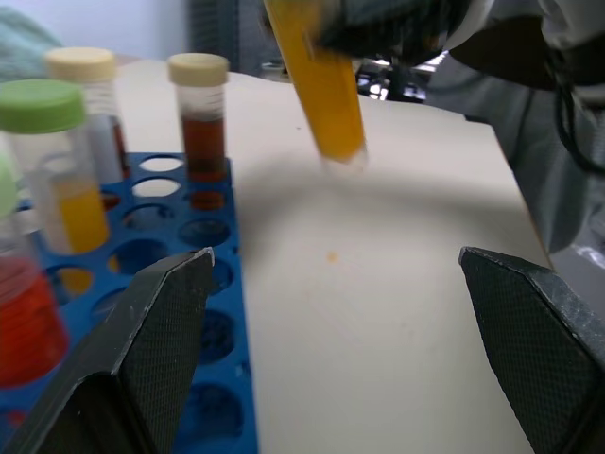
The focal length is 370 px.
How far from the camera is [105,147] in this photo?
22.9 centimetres

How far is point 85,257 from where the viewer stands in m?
0.183

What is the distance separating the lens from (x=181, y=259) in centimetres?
8.6

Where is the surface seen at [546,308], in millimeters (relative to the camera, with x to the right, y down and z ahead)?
(44, 14, 67)

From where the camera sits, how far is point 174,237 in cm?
20.3

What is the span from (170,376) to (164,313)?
0.041 ft

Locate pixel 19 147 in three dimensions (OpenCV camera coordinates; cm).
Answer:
(-11.4, -3.3, 14.8)

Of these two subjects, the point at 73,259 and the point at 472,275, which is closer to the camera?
the point at 472,275

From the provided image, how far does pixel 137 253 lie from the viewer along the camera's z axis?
0.200m

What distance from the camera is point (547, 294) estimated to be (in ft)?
0.225

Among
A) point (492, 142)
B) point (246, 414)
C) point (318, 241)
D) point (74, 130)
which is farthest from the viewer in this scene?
point (492, 142)

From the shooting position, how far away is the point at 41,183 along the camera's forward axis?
0.160m

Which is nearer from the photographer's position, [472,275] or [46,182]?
[472,275]

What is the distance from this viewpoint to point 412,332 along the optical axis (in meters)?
0.217

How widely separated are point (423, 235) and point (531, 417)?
0.239m

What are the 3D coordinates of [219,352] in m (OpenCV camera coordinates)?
(-0.035, 0.052, 0.156)

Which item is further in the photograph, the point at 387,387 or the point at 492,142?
the point at 492,142

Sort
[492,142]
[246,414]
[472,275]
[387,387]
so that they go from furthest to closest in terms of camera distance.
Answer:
[492,142]
[387,387]
[246,414]
[472,275]

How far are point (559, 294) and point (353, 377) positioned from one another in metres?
0.137

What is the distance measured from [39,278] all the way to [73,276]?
0.205ft

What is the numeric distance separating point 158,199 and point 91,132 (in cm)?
5.5

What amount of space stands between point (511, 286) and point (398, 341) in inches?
5.61

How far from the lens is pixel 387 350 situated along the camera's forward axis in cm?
20.4
